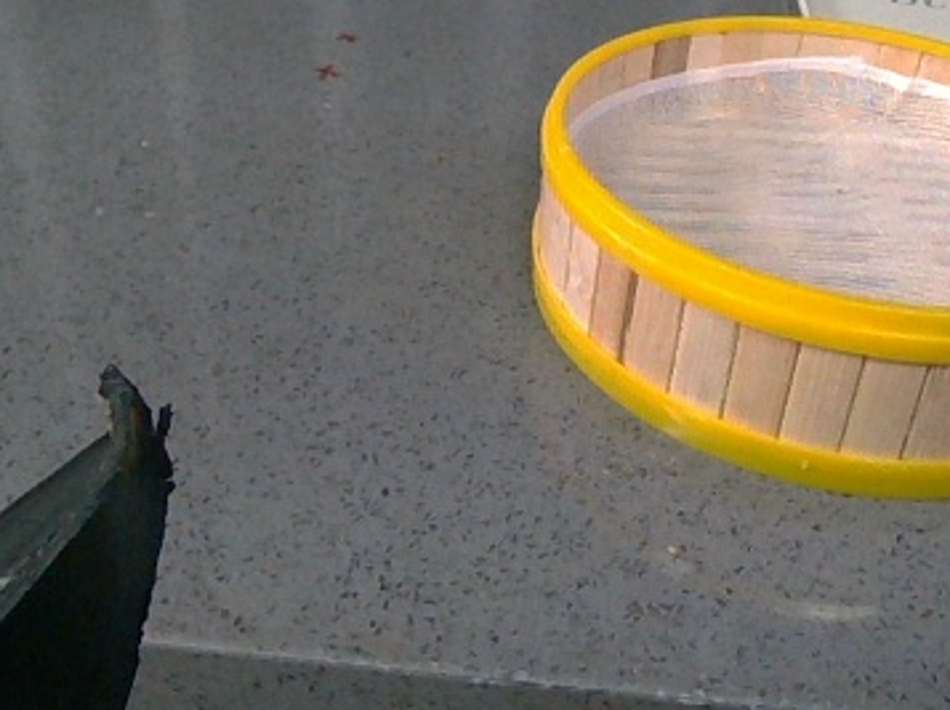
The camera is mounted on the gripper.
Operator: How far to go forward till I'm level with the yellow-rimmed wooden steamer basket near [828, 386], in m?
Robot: 0.163 m
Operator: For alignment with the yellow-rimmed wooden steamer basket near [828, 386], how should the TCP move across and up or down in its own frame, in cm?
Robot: 8.4 cm to the right, 12.1 cm down
